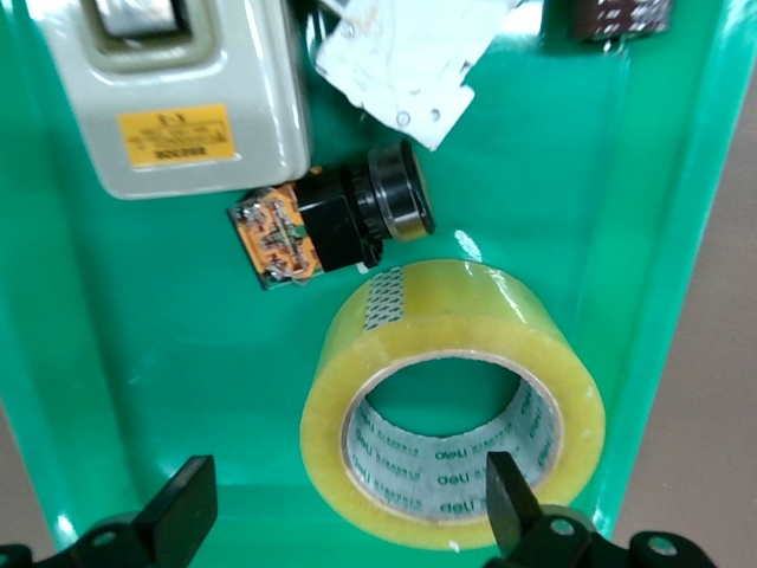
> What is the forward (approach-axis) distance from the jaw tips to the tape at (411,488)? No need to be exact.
approx. 3 cm
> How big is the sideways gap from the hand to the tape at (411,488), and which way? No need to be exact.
right 2 cm
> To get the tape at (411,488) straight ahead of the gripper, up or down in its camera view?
down
